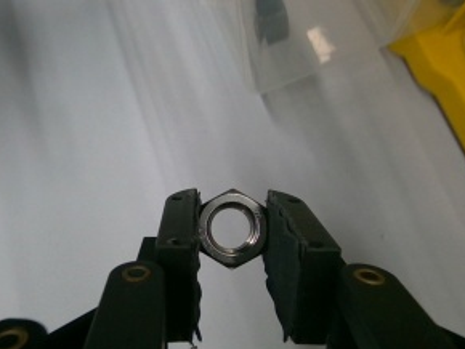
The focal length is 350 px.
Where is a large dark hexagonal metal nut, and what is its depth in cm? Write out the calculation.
Location: (231, 200)
Edges: (202, 208), (262, 248)
Size in the image = √((262 − 202)² + (248 − 208)²) = 72 px
Physical size ≈ 1.9 cm
Depth = focal length × physical size ÷ size in the image = 350 × 1.9 ÷ 72 = 9.2 cm
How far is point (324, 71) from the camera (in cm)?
19.0
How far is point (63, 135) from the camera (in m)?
0.204
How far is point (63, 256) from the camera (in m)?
0.188
